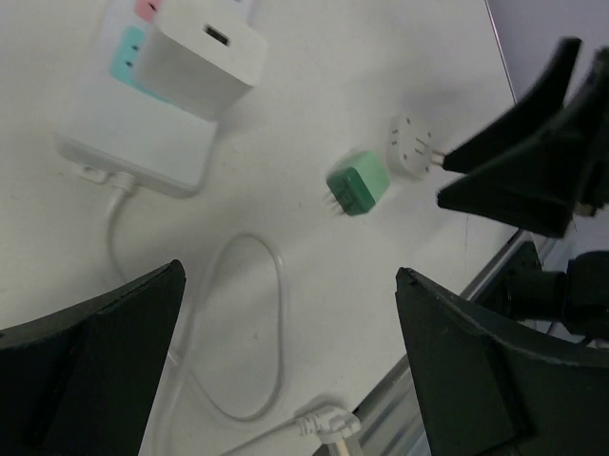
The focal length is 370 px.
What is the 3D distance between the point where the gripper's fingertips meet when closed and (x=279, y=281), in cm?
13.8

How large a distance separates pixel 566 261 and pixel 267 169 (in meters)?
0.609

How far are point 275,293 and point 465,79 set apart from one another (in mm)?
400

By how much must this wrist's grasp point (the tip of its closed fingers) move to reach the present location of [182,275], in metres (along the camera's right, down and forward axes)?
(-0.043, 0.001, 0.002)

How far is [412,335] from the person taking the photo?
127mm

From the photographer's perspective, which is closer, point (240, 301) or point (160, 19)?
point (160, 19)

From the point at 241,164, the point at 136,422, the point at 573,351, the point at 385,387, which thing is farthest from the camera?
the point at 385,387

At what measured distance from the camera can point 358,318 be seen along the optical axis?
1.090 ft

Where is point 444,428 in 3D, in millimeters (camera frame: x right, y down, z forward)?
(38, 53, 99)

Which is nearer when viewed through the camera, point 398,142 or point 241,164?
point 241,164

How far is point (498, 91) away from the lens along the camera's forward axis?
54.6cm

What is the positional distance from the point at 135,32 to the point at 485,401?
0.237 metres

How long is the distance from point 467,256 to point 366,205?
207 millimetres

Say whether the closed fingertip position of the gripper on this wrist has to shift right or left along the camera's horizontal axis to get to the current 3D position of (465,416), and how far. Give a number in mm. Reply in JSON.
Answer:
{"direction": "right", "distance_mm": 44}

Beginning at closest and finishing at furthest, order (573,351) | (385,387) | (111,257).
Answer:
(573,351)
(111,257)
(385,387)

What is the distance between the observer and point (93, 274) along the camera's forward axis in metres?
0.211

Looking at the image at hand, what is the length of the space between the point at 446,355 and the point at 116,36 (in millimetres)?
223

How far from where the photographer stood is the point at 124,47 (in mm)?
203

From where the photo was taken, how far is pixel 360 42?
368 mm

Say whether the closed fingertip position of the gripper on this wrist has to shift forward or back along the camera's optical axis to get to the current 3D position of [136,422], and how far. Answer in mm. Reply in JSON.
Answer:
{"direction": "back", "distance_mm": 40}

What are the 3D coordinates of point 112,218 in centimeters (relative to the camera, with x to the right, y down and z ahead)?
(-11.3, -0.7, 21.9)

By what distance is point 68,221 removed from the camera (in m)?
0.206

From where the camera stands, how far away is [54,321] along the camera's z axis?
0.087m

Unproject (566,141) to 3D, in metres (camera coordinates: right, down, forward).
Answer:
(0.149, -0.050, 0.208)

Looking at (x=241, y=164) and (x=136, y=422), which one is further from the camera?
(x=241, y=164)

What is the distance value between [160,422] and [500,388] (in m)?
0.216

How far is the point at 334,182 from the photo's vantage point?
31.8cm
